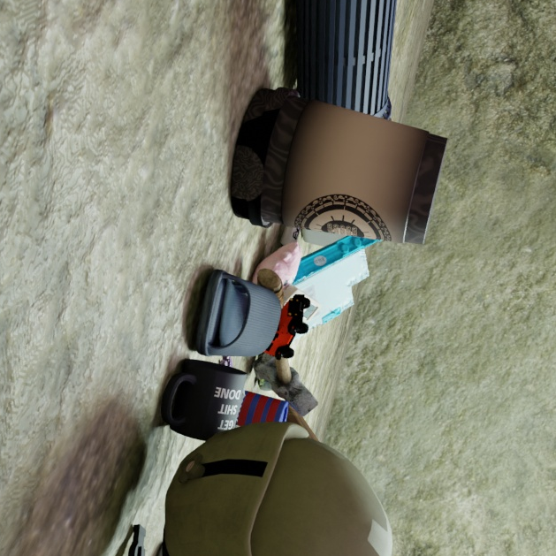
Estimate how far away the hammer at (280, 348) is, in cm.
118.9
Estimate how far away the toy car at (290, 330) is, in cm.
106.4
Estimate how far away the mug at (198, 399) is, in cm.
89.3
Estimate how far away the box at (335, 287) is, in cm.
133.1
